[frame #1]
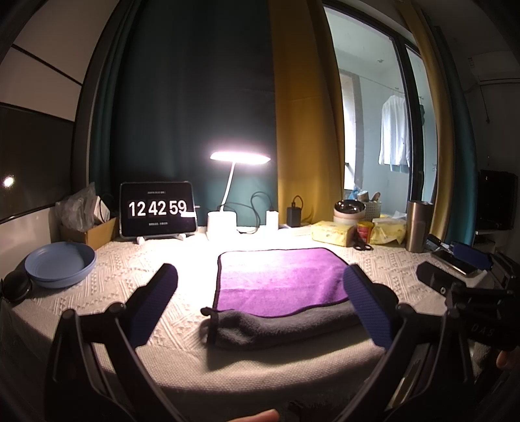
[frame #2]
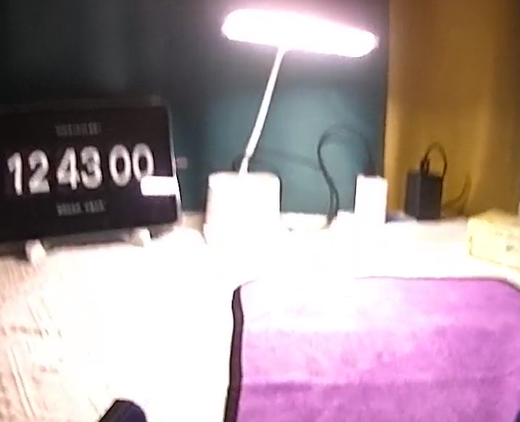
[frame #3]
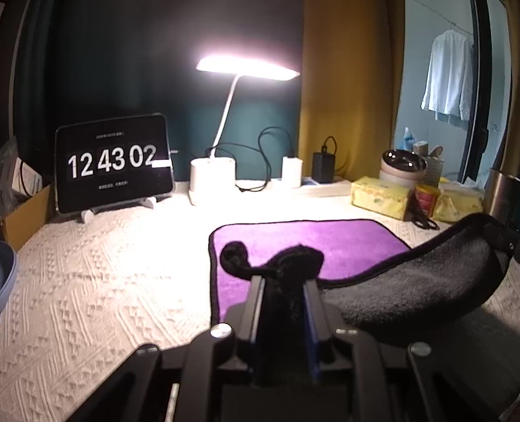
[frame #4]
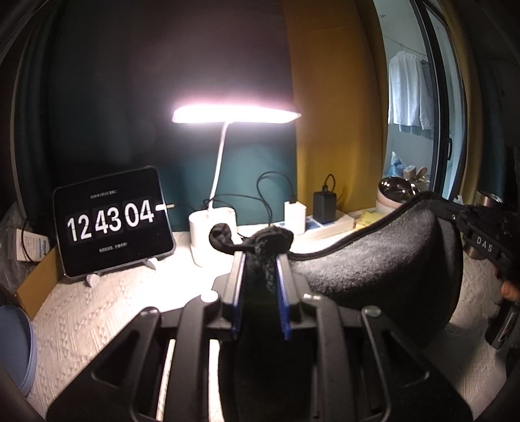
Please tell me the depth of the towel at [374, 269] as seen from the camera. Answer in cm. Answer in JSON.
{"result_cm": 12.0}
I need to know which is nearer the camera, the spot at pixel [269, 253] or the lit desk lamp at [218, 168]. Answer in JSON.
{"result": "spot at pixel [269, 253]"}
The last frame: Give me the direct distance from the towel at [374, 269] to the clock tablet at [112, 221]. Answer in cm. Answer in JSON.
{"result_cm": 40.4}
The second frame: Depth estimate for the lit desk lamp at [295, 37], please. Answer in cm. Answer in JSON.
{"result_cm": 43.9}
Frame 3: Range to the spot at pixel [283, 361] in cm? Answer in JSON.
{"result_cm": 9.9}
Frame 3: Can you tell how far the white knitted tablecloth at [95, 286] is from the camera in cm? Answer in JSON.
{"result_cm": 23.0}
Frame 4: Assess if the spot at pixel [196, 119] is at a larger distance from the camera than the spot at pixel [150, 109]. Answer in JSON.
{"result": false}
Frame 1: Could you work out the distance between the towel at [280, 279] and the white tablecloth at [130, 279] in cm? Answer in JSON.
{"result_cm": 30.1}
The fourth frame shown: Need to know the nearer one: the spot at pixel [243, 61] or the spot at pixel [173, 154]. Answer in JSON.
{"result": "spot at pixel [243, 61]"}
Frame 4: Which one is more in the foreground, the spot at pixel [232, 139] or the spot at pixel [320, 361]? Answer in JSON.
{"result": "spot at pixel [320, 361]"}
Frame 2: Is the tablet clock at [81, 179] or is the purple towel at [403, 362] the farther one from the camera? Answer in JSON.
{"result": "tablet clock"}
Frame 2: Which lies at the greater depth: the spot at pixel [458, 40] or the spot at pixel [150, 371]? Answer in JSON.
{"result": "spot at pixel [458, 40]"}
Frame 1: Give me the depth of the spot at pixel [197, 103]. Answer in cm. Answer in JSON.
{"result_cm": 59.2}
